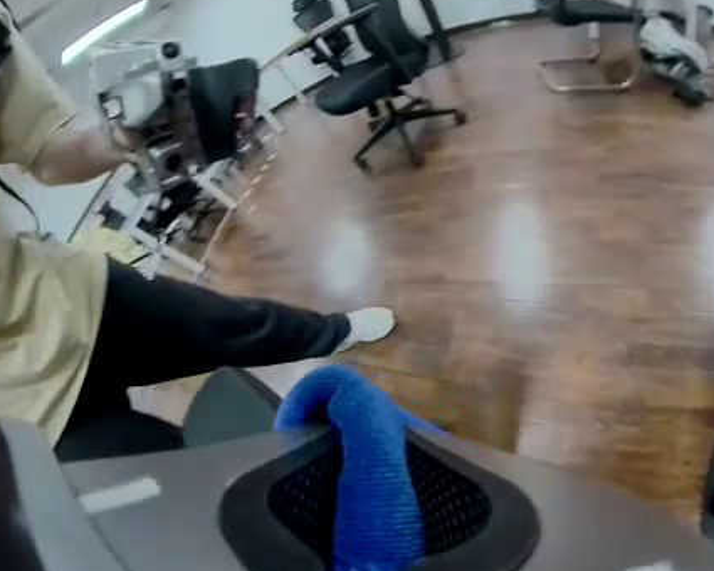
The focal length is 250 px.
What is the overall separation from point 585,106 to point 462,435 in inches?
60.45

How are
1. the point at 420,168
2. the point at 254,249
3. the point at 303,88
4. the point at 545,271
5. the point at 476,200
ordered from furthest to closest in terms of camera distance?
1. the point at 303,88
2. the point at 254,249
3. the point at 420,168
4. the point at 476,200
5. the point at 545,271

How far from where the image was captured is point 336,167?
1.593 m

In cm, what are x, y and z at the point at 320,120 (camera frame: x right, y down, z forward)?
(-39.6, -163.6, 227.7)

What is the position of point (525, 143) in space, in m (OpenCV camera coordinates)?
(0.720, -0.633, 0.887)

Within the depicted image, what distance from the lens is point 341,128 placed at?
6.177 feet

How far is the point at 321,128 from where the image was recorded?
2.120 m

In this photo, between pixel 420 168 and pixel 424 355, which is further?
pixel 420 168

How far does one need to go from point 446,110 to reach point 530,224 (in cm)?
81.0

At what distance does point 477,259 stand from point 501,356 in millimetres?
336

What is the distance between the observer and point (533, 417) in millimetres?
509

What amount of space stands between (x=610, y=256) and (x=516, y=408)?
1.770ft

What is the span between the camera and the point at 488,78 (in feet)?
4.137

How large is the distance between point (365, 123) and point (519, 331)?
1.777 metres

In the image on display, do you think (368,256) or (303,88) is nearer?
(368,256)

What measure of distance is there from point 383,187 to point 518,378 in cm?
104.2

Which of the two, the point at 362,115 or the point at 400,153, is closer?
the point at 400,153

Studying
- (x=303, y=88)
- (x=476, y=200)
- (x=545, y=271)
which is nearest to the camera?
(x=545, y=271)

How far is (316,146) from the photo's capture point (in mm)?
1955

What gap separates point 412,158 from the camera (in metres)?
1.152

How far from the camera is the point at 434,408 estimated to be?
663 mm

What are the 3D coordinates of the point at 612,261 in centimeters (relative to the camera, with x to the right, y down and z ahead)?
(74.8, -7.7, 53.4)

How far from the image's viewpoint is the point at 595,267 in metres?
0.559
